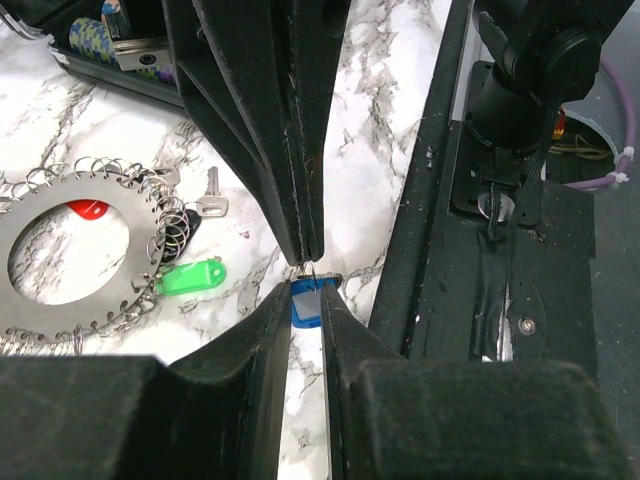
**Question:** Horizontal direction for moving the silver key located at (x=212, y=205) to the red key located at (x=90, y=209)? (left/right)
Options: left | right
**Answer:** left

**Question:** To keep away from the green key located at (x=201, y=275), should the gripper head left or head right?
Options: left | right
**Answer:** right

